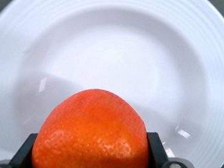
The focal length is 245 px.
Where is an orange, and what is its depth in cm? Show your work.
Location: (89, 135)
Edges: (32, 149), (148, 149)
Apparent size = 148 − 32 = 116 px
True size ≈ 6.1 cm
Depth = focal length × true size / apparent size = 245 × 6.1 / 116 = 12.9 cm
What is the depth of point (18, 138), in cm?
21.9
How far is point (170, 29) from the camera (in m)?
0.20
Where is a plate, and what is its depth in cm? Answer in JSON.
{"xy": [114, 34], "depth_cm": 20.8}
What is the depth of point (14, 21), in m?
0.20
